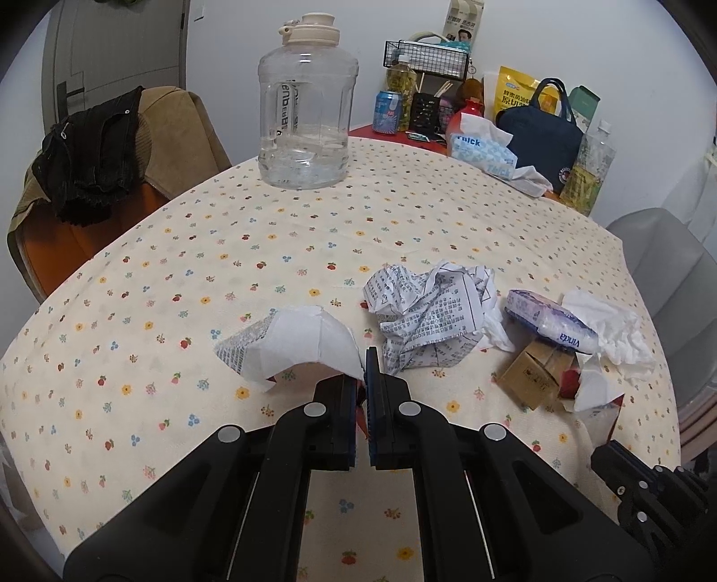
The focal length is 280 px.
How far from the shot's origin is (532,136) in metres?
0.473

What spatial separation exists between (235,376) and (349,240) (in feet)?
0.504

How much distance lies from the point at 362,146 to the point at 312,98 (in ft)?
0.846

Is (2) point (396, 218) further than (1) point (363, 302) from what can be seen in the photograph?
Yes

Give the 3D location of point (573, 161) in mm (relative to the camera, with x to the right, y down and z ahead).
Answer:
(502, -292, 447)

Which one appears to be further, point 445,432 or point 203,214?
point 203,214

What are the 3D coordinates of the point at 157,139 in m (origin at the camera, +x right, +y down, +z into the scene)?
(-0.372, -0.273, 0.354)

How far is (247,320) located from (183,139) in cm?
42.7

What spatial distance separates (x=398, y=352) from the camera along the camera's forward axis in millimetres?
138

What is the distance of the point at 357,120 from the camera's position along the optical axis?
3.018ft

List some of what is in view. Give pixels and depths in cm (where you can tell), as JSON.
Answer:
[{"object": "flowered tablecloth", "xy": [269, 233], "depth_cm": 24.2}, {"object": "tissue box", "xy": [482, 152], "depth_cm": 45.3}, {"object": "clothes-draped chair", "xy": [103, 157]}, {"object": "big clear water jug", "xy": [309, 112]}, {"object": "white printed paper scrap", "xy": [287, 345], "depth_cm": 8.8}]

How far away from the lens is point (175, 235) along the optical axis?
227 mm

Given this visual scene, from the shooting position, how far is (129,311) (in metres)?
0.155

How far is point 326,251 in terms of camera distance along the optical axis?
230mm

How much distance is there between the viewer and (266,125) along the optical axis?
272 mm

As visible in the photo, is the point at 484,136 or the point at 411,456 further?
the point at 484,136

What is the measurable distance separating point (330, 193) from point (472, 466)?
306 millimetres

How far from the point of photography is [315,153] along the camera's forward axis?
298mm
